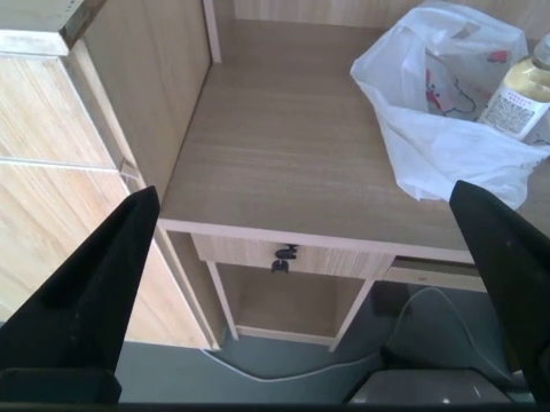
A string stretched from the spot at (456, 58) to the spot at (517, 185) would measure 10.6 inches.
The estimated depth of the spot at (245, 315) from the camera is 38.9 inches.
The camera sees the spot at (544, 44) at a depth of 16.3 inches.
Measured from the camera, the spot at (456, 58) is 24.4 inches away.
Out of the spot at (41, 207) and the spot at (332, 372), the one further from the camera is the spot at (332, 372).
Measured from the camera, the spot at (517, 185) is 17.8 inches away.
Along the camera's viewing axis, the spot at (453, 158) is 17.7 inches out.
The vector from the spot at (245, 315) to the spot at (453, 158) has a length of 27.4 inches.
